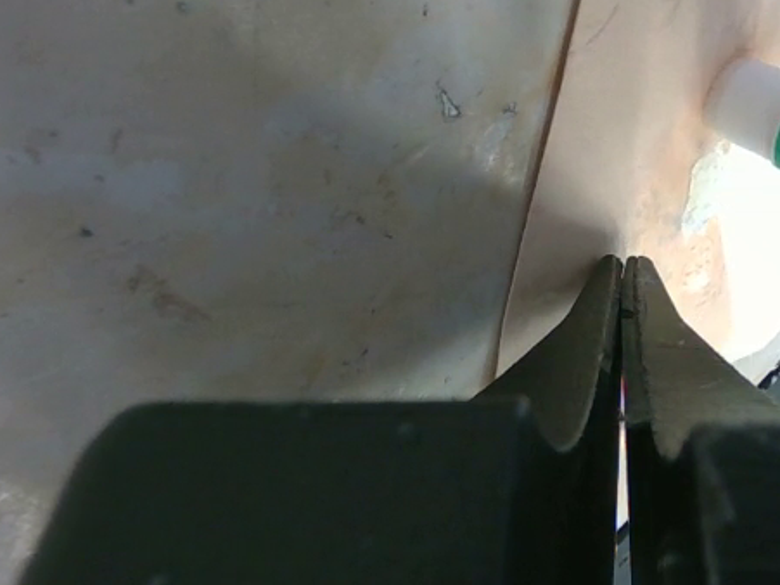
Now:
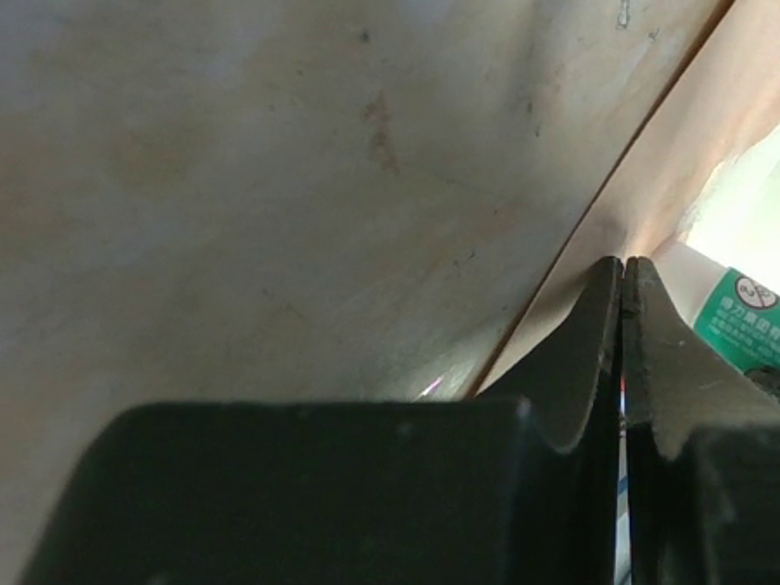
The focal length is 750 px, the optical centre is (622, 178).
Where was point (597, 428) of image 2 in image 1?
on the gripper
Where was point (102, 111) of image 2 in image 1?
out of view
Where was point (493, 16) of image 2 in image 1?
[251, 165]
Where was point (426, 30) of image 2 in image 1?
[163, 204]
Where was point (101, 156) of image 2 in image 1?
out of view
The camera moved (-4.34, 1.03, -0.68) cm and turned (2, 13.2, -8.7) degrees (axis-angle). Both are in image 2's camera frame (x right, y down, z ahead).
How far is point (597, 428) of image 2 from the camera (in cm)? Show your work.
Same point in image 1: it moves with the camera, so can't triangulate
Depth ≈ 7.3 cm
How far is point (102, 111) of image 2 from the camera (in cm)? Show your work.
Same point in image 1: out of view, so can't triangulate
Depth ≈ 4.8 cm
